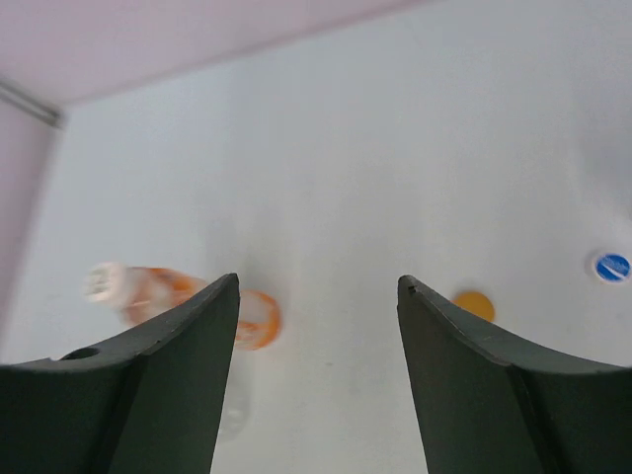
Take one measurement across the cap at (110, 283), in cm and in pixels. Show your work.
Actual size ≈ 2.9 cm
Edges: (106, 305), (114, 263)
Size in pixels = √((114 − 106)² + (305 − 263)²) = 43 px
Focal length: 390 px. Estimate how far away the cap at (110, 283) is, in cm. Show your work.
Depth = focal length × actual size / size in pixels = 390 × 2.9 / 43 = 26.3 cm
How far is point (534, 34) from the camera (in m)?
0.437
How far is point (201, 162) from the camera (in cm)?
57.5
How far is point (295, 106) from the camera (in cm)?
53.9
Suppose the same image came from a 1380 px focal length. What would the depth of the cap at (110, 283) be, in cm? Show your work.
Depth = focal length × actual size / size in pixels = 1380 × 2.9 / 43 = 93.1 cm
